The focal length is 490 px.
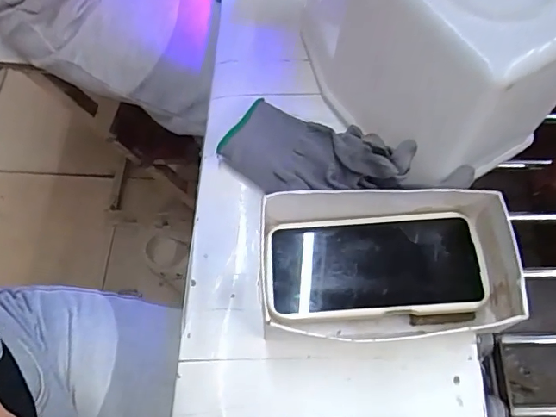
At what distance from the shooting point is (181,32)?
2.031 ft

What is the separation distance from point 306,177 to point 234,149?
0.07m

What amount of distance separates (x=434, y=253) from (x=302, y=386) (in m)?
0.15

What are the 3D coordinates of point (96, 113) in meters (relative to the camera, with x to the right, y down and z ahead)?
(-0.332, -0.174, 0.903)

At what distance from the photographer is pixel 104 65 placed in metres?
0.63

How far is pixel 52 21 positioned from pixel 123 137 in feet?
1.21

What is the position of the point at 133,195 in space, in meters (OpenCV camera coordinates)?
(-0.377, -0.035, 1.290)

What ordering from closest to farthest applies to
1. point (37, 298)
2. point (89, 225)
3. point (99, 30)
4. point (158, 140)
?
point (37, 298) < point (99, 30) < point (158, 140) < point (89, 225)

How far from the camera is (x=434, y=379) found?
0.38 meters

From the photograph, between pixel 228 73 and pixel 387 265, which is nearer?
pixel 387 265

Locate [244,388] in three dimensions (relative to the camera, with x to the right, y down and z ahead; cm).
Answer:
(-2.5, 13.4, 36.8)

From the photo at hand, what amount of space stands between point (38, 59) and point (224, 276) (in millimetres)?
458

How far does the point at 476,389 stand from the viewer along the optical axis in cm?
37.5

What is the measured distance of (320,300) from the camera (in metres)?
0.38

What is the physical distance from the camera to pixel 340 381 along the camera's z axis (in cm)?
37.4

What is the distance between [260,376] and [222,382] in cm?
2.9

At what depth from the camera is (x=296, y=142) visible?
446 millimetres

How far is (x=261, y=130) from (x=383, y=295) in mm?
180

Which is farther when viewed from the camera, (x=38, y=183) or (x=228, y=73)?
(x=38, y=183)

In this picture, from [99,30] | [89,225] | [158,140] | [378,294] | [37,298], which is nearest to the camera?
[378,294]

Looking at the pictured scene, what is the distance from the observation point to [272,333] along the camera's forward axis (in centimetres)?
38.2

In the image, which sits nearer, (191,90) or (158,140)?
(191,90)

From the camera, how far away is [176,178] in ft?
3.66
